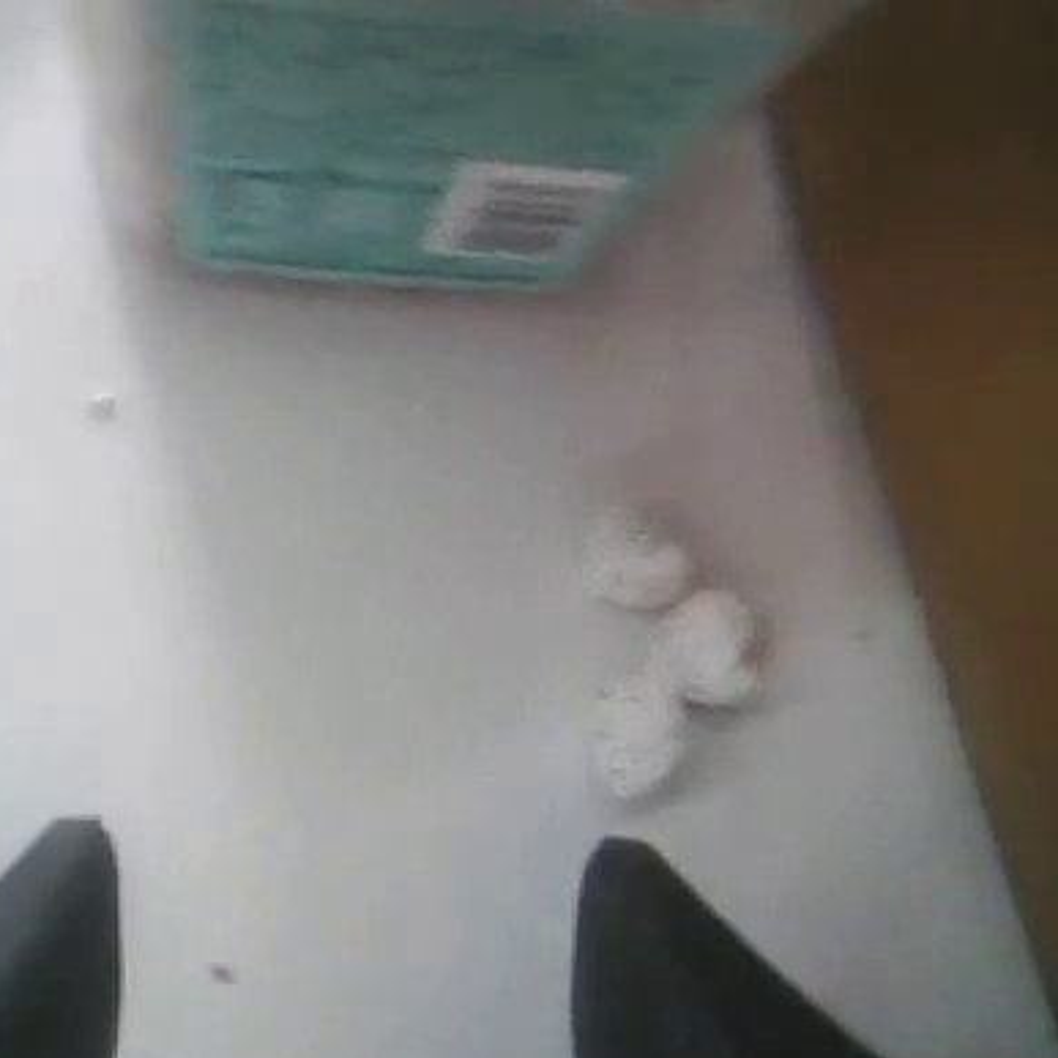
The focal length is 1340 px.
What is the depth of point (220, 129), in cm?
16.8
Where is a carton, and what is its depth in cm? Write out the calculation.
Position in the image: (419, 140)
Opposite edges: (162, 144), (690, 144)
Span in pixels = 690 - 162 = 528 px
Physical span ≈ 6.7 cm
Distance = focal length · physical span / span in pixels = 1340 · 6.7 / 528 = 17.0 cm
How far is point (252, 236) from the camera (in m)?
0.208
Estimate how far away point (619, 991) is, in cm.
10.7
